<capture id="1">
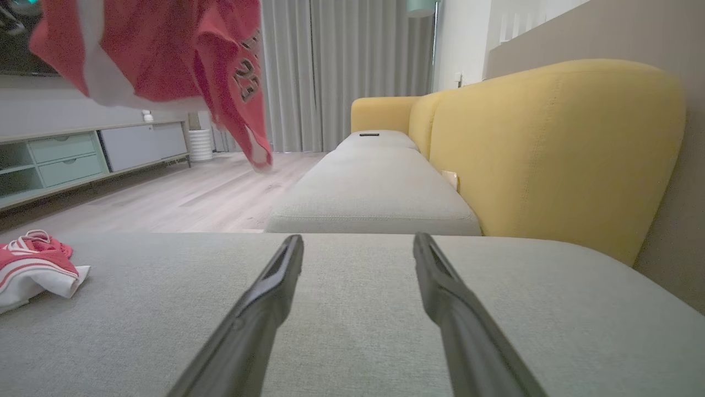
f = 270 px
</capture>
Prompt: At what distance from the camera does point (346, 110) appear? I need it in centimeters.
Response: 374 cm

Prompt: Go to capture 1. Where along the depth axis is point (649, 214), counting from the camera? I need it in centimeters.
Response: 54 cm

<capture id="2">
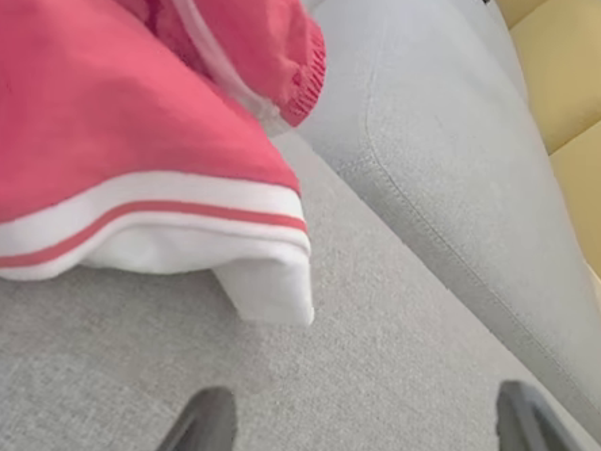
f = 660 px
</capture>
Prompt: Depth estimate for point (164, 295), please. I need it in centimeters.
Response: 24 cm

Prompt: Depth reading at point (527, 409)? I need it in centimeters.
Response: 9 cm

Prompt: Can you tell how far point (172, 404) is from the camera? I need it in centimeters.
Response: 21 cm

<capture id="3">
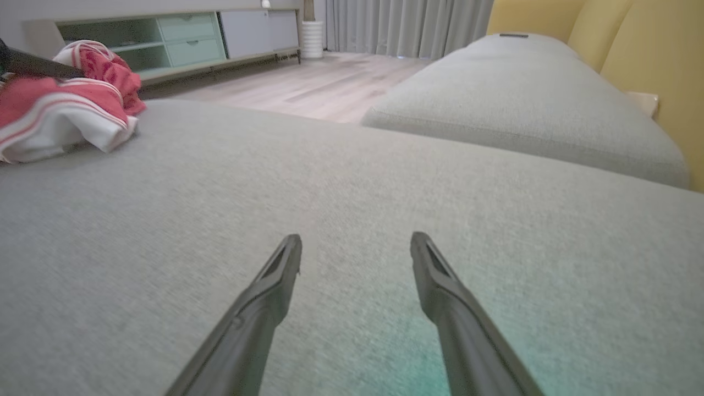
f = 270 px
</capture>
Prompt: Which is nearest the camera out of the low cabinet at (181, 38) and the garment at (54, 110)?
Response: the garment

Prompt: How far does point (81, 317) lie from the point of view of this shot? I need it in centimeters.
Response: 12 cm

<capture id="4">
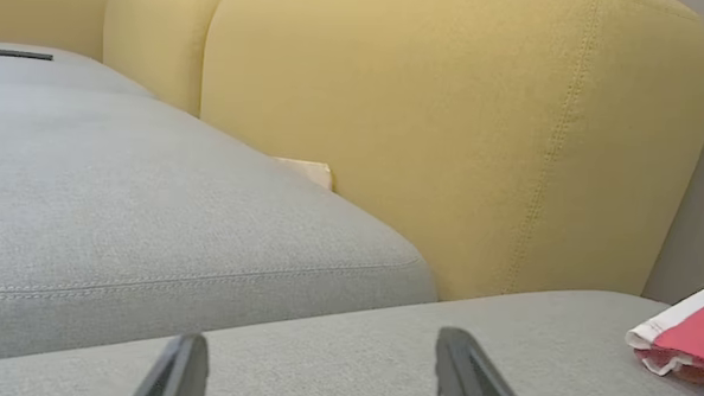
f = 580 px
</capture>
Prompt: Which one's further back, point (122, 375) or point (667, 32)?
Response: point (667, 32)

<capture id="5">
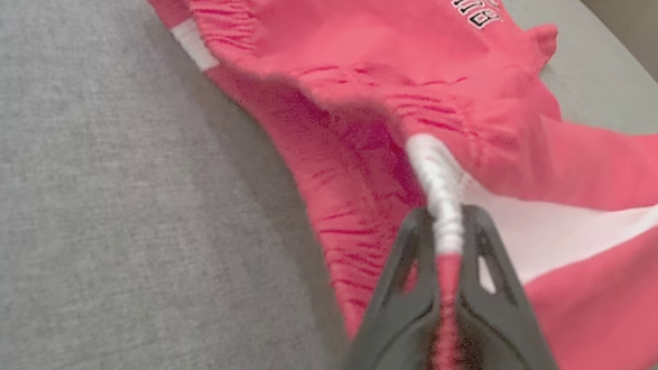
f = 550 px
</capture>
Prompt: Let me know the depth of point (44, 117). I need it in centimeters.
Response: 17 cm

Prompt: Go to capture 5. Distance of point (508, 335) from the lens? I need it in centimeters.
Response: 7 cm

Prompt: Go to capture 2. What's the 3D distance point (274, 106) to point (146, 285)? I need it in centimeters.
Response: 9 cm

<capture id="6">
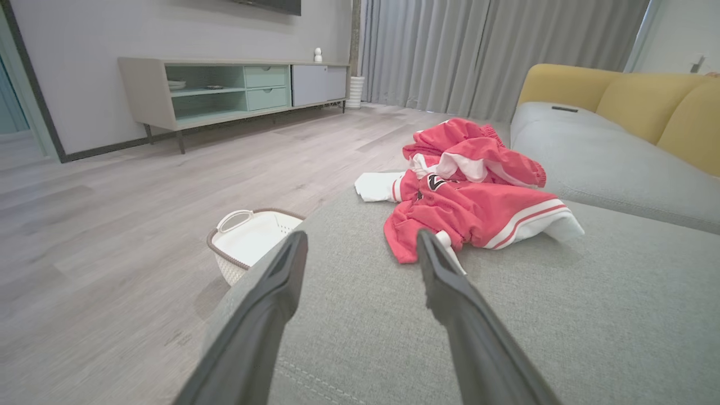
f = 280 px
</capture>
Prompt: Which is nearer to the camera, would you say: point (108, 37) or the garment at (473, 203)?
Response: the garment at (473, 203)

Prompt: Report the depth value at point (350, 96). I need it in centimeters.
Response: 343 cm

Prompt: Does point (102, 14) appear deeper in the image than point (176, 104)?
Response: no

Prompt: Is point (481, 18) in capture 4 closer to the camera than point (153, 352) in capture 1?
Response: no

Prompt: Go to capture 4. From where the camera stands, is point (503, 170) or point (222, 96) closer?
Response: point (503, 170)

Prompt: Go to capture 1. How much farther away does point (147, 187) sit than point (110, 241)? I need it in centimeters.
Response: 179 cm

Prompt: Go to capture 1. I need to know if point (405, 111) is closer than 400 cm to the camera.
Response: yes

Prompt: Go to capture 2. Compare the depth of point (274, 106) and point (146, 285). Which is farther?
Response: point (274, 106)

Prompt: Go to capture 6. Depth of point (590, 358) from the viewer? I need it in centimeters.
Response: 21 cm

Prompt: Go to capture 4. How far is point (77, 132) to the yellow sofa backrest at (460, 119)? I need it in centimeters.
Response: 55 cm

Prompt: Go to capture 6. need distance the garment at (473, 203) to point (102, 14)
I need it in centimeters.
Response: 213 cm

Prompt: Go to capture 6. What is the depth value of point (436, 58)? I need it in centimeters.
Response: 357 cm

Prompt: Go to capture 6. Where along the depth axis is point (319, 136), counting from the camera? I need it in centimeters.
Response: 221 cm

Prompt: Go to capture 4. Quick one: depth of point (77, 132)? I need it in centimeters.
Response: 86 cm

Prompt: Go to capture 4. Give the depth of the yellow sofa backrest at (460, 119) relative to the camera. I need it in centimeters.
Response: 77 cm

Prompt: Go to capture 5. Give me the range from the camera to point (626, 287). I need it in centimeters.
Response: 15 cm

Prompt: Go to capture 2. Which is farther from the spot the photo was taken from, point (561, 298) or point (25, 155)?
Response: point (561, 298)

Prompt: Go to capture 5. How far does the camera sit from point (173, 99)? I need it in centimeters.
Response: 19 cm

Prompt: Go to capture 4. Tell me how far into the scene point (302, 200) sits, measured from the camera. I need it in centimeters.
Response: 77 cm

